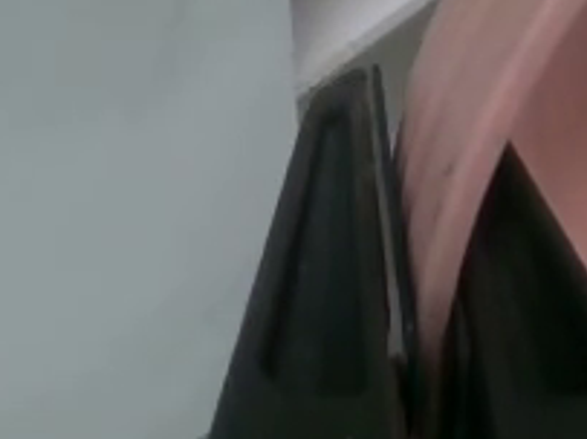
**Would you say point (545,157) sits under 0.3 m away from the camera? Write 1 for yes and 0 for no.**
1

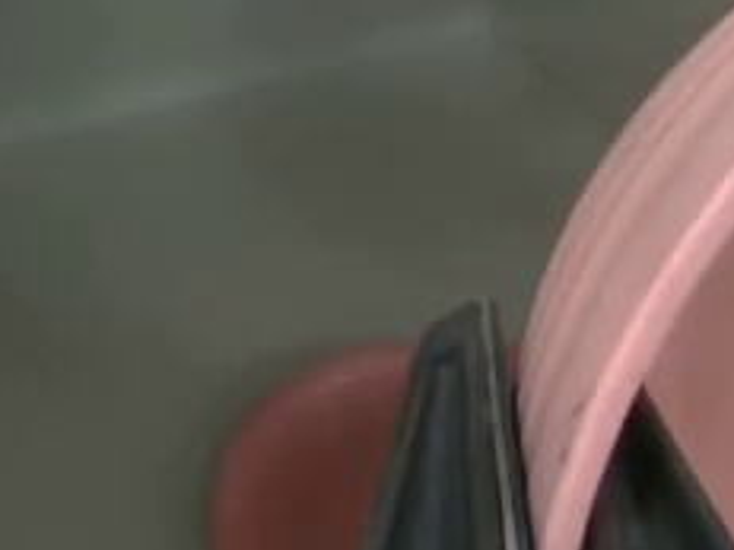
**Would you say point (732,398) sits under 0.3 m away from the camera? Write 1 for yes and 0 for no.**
1

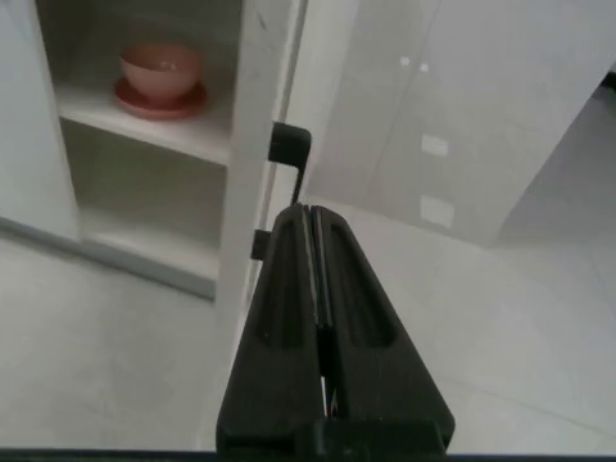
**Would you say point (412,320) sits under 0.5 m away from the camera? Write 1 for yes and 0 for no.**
0

